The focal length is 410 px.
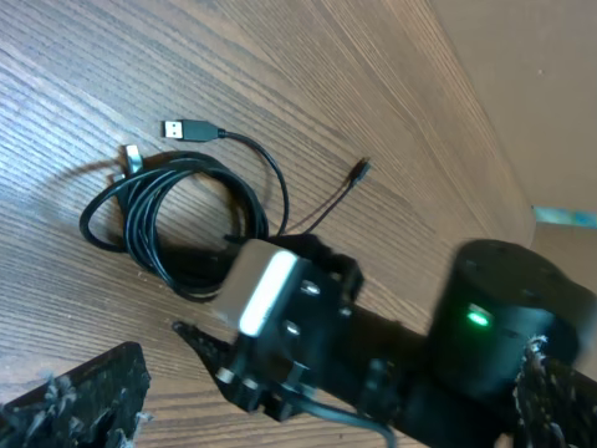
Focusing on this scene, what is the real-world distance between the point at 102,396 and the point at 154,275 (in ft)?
0.81

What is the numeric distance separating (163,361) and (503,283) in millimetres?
270

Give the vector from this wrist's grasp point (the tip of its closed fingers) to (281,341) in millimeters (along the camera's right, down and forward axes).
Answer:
(-16, 23, 103)

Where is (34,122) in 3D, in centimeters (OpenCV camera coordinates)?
(-15.8, -6.1, 25.9)

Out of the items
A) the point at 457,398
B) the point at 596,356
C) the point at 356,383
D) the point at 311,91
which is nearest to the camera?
the point at 457,398

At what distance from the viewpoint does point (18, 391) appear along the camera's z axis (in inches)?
10.62

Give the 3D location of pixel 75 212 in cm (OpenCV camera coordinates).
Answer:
(-14.6, -0.8, 28.0)

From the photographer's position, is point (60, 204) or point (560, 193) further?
point (560, 193)

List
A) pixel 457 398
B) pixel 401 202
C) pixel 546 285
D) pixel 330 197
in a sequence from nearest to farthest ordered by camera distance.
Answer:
pixel 546 285
pixel 457 398
pixel 330 197
pixel 401 202

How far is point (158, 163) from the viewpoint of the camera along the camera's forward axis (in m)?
0.31

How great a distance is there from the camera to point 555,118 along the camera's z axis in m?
0.65

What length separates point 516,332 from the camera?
0.543 ft

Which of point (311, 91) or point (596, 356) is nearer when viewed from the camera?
point (311, 91)

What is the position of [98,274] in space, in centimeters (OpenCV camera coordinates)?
(-13.7, 3.5, 29.4)

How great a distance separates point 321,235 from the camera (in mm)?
443

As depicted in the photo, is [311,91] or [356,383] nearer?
[356,383]

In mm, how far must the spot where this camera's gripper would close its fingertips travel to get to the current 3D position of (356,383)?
137

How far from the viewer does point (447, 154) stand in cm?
62.0

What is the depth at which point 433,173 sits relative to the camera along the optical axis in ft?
1.95

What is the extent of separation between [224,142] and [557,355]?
11.18 inches

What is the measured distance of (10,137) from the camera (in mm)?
253

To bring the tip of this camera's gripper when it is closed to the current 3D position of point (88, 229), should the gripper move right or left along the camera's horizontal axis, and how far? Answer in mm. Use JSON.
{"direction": "left", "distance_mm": 147}

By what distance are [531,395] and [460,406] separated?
0.424ft

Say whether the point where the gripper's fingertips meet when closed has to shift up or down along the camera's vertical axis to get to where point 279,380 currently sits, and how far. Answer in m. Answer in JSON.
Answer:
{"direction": "down", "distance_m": 0.049}

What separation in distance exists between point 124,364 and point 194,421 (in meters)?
0.31

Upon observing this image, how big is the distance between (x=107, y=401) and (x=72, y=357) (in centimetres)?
24.1

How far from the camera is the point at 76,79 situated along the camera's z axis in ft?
0.89
